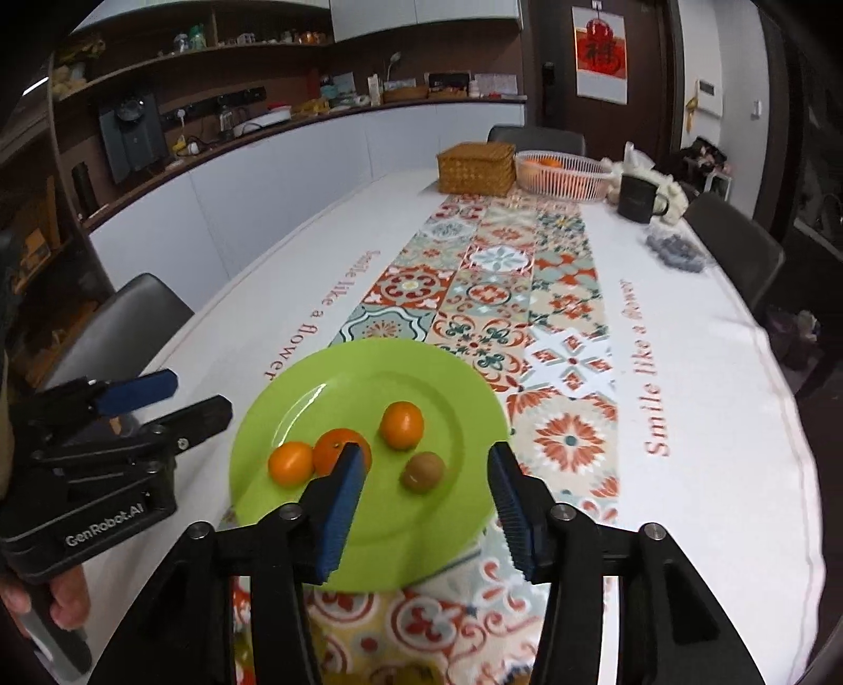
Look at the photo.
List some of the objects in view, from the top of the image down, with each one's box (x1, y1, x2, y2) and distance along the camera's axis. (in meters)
- brown wicker basket: [382, 85, 428, 104], 1.358 m
- black chair: [487, 125, 586, 156], 0.915 m
- brown wicker basket: [437, 142, 515, 197], 0.606 m
- white plastic basket: [515, 150, 612, 202], 0.566 m
- black mug: [617, 174, 670, 224], 0.500 m
- green plate: [230, 339, 508, 592], 0.185 m
- orange fruit: [379, 402, 424, 451], 0.225 m
- orange fruit: [313, 428, 371, 476], 0.207 m
- orange fruit: [267, 442, 314, 487], 0.201 m
- brown round fruit: [400, 452, 446, 494], 0.205 m

